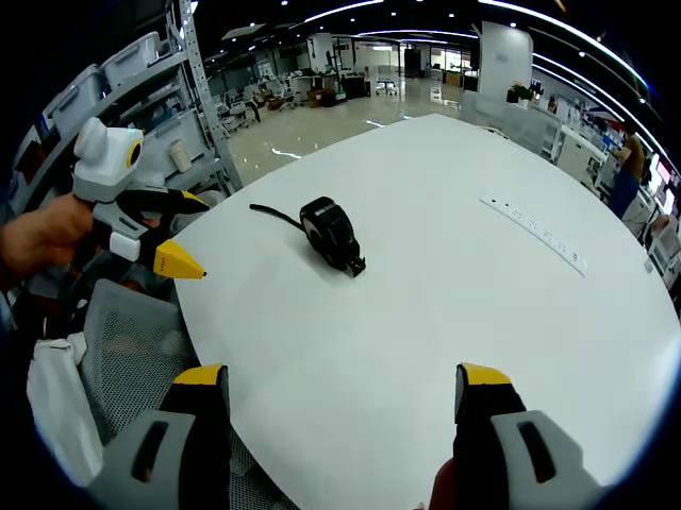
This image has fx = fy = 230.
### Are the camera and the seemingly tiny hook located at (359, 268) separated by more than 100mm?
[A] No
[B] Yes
B

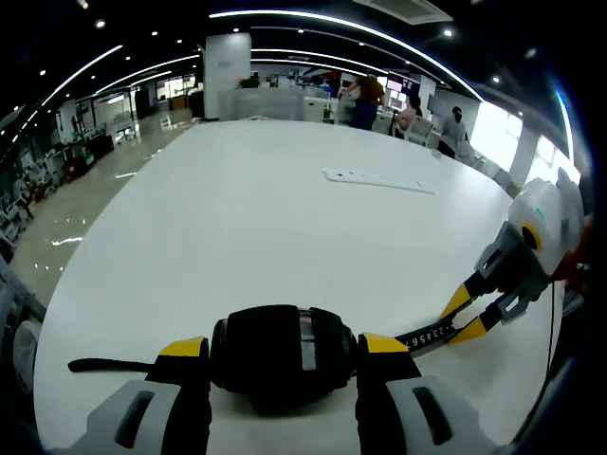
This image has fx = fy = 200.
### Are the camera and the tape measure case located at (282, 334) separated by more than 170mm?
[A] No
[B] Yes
A

